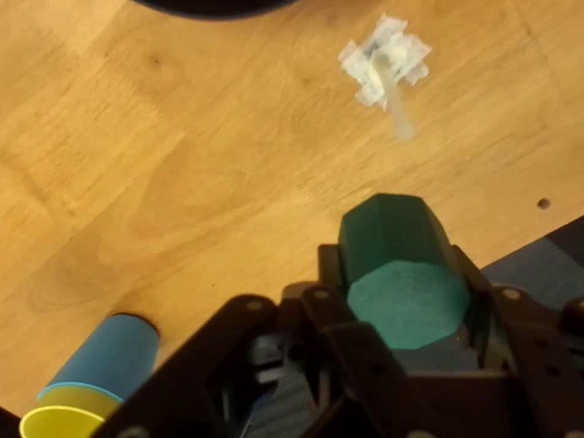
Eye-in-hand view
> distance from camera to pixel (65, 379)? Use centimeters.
32.9
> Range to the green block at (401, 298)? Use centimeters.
13.1
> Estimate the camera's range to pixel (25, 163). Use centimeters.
32.7
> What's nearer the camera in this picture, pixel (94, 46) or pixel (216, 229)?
pixel (94, 46)
